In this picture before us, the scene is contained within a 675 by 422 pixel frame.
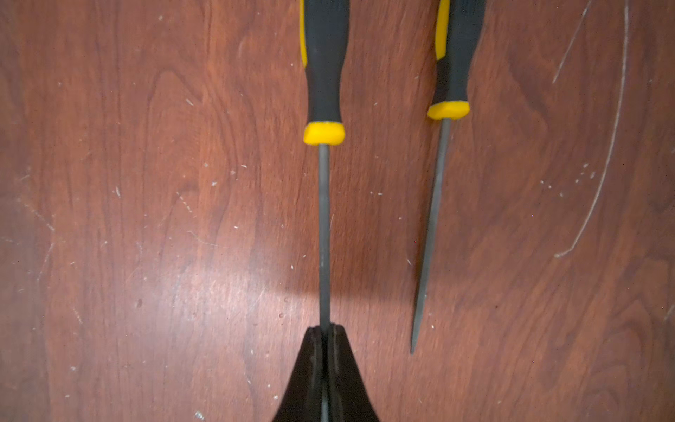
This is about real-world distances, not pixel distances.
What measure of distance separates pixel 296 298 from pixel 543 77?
153 mm

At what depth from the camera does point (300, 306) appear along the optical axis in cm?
12.5

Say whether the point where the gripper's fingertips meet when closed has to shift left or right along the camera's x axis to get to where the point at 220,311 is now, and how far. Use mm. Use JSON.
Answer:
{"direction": "left", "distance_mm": 57}

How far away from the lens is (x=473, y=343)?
0.130 metres

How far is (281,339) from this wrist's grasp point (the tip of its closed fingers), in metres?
0.045

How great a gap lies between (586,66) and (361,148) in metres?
0.108

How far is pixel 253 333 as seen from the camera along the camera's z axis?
5.04 inches

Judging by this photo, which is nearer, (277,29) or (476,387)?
(277,29)

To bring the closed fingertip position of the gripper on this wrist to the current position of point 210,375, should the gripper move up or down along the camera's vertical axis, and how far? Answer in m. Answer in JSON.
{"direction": "down", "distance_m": 0.037}

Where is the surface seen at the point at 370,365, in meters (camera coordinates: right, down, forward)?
(0.024, 0.082, 0.131)

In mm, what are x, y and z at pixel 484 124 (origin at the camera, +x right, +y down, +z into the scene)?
(74, -36, 111)

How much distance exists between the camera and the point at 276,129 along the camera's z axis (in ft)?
0.363

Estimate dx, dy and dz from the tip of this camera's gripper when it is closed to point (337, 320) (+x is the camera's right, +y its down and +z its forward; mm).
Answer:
(5, 5, 31)

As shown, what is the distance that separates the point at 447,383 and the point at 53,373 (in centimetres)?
22.1

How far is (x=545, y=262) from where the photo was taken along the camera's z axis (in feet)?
0.403

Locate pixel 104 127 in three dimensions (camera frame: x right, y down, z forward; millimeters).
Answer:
(-104, -35, 111)

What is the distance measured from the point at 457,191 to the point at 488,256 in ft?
0.122

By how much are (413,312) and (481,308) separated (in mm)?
37

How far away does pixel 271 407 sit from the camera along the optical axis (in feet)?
0.446

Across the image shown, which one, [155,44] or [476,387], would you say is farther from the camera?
[476,387]

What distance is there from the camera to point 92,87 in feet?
0.355

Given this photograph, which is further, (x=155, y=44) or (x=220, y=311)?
(x=220, y=311)

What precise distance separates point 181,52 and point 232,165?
0.164ft

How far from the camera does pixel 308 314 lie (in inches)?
4.96

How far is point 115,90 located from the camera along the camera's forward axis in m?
0.108
